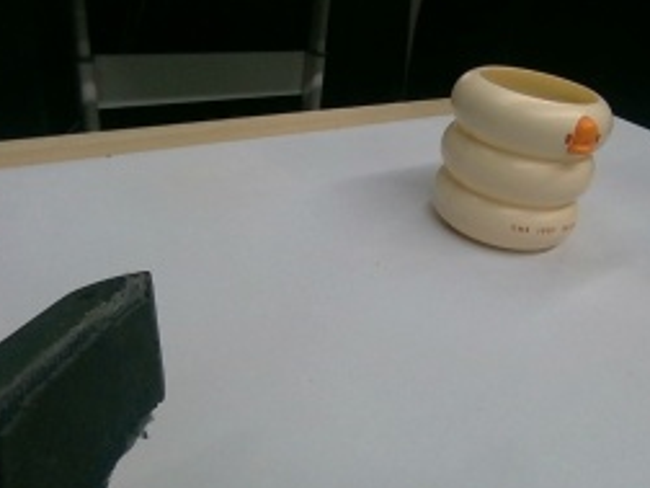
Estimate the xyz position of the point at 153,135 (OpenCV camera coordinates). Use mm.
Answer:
(-148, -94, 509)

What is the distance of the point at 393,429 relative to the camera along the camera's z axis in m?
0.23

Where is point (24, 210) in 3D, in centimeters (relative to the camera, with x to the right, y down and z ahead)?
(-17.1, -1.9, 34.0)

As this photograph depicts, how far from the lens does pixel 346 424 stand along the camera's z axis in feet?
0.74

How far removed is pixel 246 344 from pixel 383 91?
8.206ft

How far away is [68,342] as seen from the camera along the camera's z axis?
0.228 ft

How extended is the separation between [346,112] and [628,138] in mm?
329

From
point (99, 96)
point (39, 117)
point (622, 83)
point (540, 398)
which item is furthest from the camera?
point (99, 96)

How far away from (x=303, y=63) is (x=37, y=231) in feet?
5.64

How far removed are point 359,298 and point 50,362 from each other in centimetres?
24.1

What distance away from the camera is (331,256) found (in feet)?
1.09

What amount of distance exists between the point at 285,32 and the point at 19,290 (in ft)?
6.14

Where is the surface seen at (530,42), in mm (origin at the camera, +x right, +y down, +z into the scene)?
(537, -528, 1425)

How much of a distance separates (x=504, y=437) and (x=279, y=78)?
71.49 inches

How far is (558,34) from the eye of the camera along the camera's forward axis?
1348mm

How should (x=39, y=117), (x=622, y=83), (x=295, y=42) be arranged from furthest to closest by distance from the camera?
(x=295, y=42)
(x=39, y=117)
(x=622, y=83)

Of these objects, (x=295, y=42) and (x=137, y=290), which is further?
(x=295, y=42)

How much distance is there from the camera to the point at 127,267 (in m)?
0.30

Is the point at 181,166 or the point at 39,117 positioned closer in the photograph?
the point at 181,166

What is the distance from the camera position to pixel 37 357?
66 mm

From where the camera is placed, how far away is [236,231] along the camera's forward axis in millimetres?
346

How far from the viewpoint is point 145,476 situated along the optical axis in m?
0.20

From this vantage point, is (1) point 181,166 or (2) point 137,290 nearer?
(2) point 137,290
